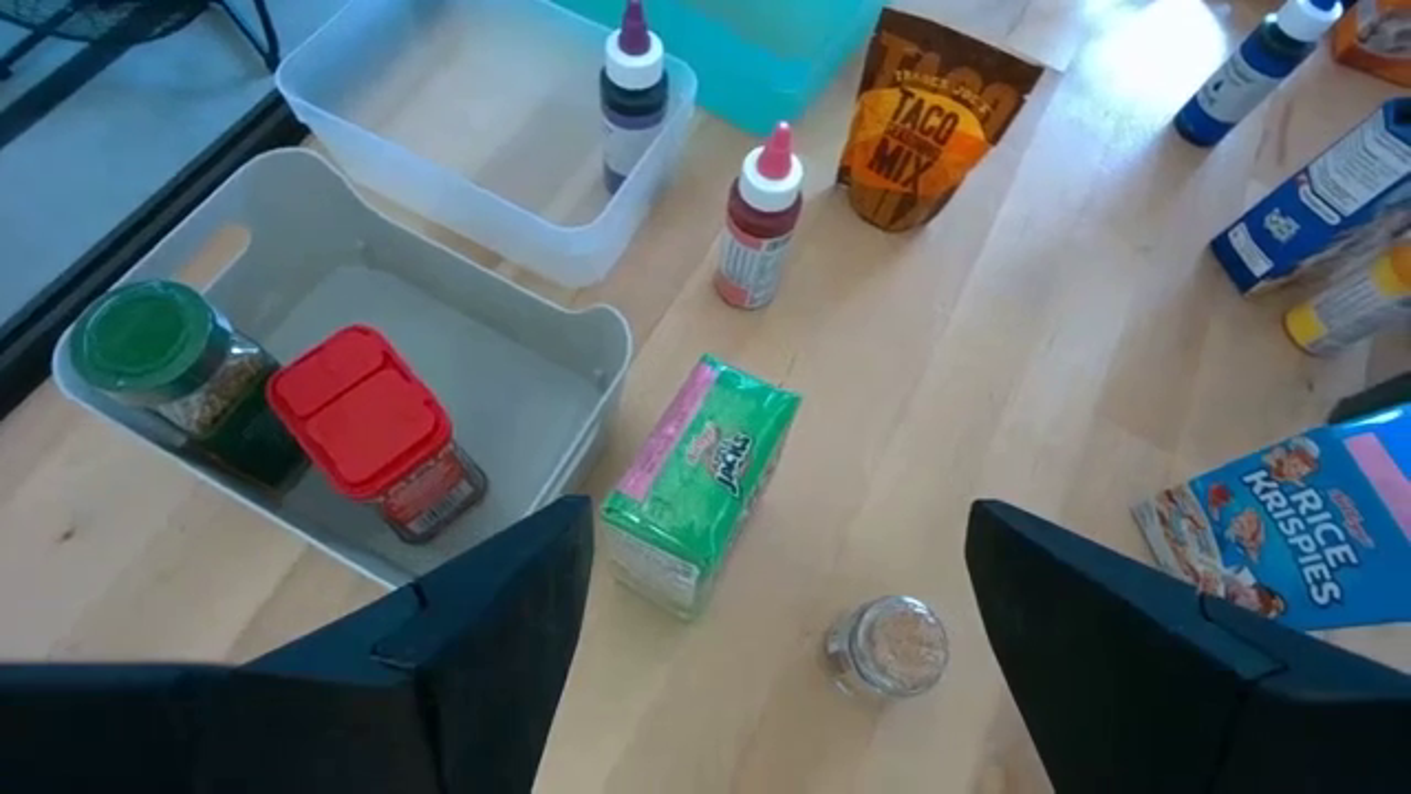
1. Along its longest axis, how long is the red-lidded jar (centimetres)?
That's around 9.5 cm.
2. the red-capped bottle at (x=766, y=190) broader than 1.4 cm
Yep
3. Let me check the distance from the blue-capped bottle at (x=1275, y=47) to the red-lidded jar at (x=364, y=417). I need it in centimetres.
~53.4 cm
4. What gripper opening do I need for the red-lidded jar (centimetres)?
4.5 cm or so.
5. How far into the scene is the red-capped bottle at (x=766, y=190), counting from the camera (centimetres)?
Somewhere near 31.5 cm.
